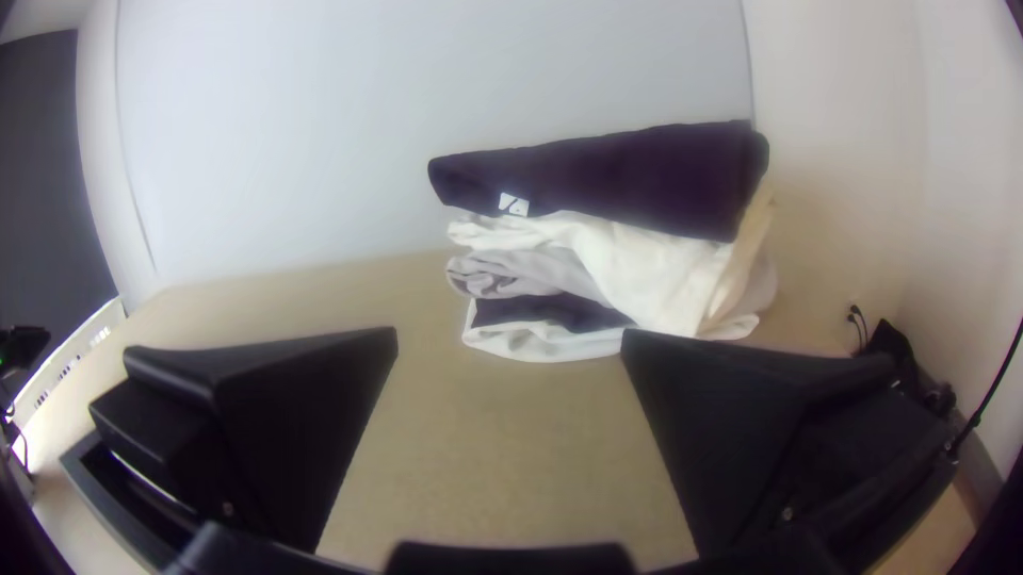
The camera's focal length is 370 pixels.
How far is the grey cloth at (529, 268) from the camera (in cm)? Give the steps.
Physical size ≈ 3.9 cm
Edge pixels: (528, 294), (531, 249)
Size in pixels = √((531 - 528)² + (294 - 249)²) = 45 px
Depth = focal length × physical size / size in pixels = 370 × 3.9 / 45 = 32.1 cm
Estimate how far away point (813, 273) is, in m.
0.33
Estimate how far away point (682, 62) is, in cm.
61.1
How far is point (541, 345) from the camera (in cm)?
30.3
